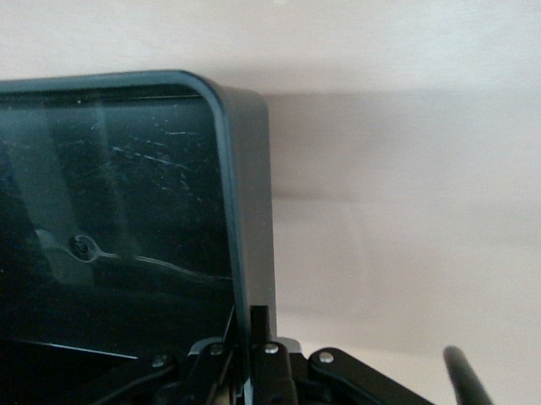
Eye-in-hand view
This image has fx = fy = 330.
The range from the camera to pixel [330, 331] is 34.6 centimeters.
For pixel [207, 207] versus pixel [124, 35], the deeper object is pixel [124, 35].
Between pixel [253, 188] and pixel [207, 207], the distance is 8.6 centimeters.
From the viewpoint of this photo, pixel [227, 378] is 10.8 centimeters away.
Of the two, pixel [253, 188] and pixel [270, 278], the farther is pixel [270, 278].
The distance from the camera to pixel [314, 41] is 24.3 centimeters.
